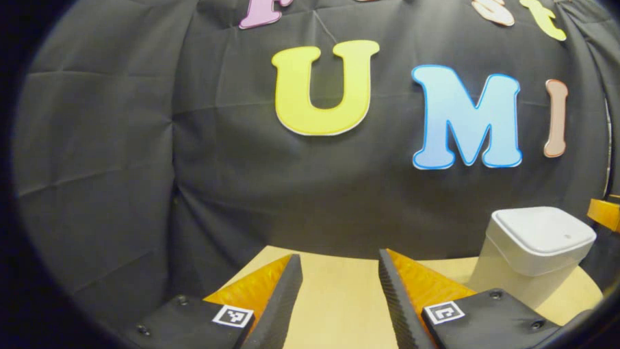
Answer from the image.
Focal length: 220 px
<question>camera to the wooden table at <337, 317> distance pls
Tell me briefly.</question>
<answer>Roughly 0.452 m from the viewpoint.</answer>
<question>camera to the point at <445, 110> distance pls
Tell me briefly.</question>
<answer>Roughly 0.503 m from the viewpoint.</answer>
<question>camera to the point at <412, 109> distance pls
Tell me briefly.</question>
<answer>Roughly 0.549 m from the viewpoint.</answer>
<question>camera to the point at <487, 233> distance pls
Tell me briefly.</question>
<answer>Roughly 0.344 m from the viewpoint.</answer>
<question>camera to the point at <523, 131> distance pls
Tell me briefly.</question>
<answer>Roughly 0.429 m from the viewpoint.</answer>
